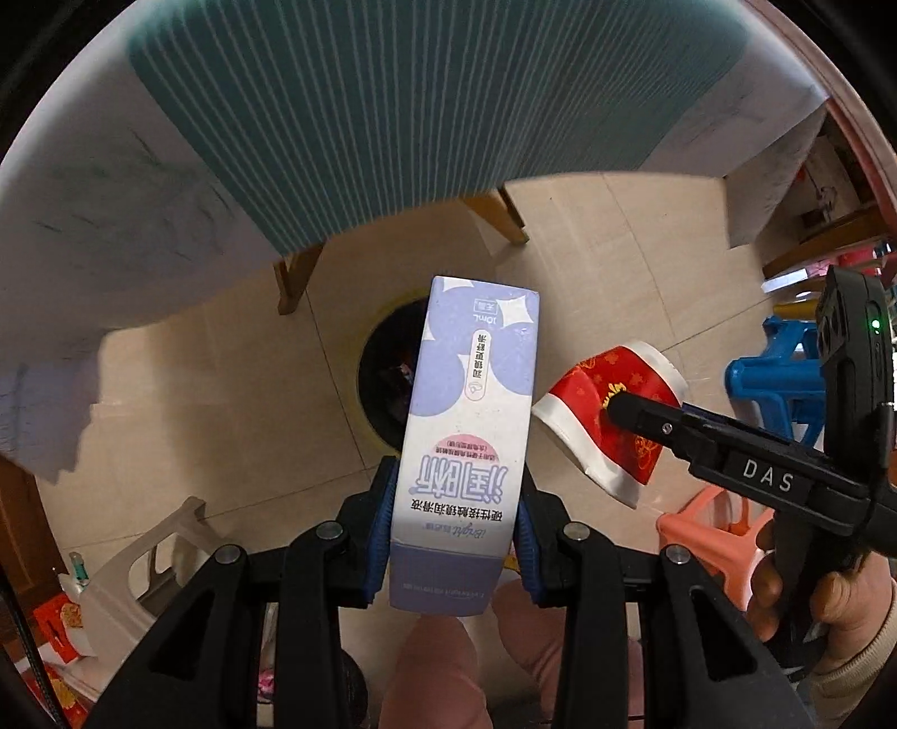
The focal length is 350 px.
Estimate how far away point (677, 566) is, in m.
0.058
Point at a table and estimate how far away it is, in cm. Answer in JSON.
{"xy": [393, 112], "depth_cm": 9.1}
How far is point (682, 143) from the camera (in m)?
0.142
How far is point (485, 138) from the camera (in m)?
0.120
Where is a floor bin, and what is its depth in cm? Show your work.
Position in the image: (387, 382)
Edges: (375, 432), (397, 307)
Apparent span = √((397 - 375)² + (432 - 307)²) = 127 px
True span ≈ 16.8 cm
Depth = focal length × true span / apparent span = 350 × 16.8 / 127 = 46.3 cm
